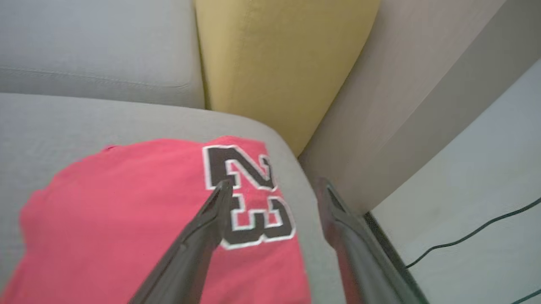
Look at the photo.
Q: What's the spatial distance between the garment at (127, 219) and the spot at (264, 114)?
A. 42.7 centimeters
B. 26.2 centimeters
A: A
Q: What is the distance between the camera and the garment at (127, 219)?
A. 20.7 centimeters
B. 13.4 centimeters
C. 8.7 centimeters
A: B
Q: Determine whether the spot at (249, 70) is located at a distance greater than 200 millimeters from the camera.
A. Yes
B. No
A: A
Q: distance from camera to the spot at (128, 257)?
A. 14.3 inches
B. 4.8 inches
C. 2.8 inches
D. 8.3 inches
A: B
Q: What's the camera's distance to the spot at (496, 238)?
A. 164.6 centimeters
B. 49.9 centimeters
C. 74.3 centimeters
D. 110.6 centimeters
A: B
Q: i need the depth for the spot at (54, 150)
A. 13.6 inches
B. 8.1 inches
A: B
